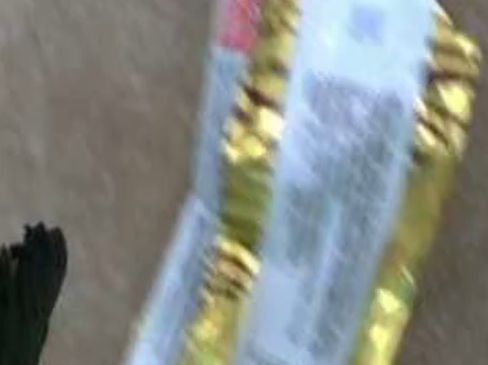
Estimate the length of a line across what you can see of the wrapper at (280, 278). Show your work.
Real span ≈ 7.4 cm
Edges: (167, 252), (412, 310)
Span in pixels = √((412 - 167)² + (310 - 252)²) = 252 px
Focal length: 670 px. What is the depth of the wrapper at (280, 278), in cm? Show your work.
Distance from the camera = focal length × real span / span in pixels = 670 × 7.4 / 252 = 19.7 cm
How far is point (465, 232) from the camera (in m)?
0.202
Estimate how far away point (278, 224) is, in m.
0.186
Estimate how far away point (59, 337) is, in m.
0.210
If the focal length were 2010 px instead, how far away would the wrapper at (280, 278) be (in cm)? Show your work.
Distance from the camera = focal length × real span / span in pixels = 2010 × 7.4 / 252 = 59.0 cm
